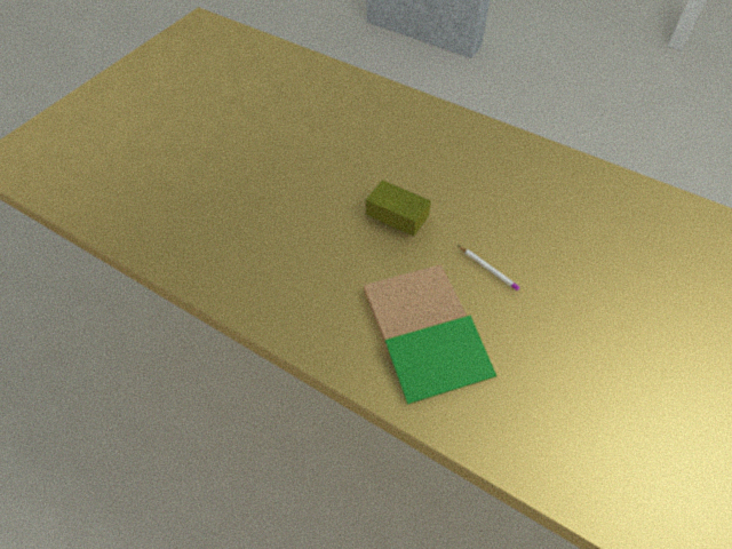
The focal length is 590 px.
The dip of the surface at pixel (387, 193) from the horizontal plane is 0 deg.
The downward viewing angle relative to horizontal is 54 deg.
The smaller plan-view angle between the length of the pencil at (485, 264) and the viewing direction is 44 deg.
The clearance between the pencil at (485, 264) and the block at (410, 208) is 61 mm.
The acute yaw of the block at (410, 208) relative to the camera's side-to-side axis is 31 deg.
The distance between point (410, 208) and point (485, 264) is 130 mm.
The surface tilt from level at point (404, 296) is 0 deg.
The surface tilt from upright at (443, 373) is 81 deg.
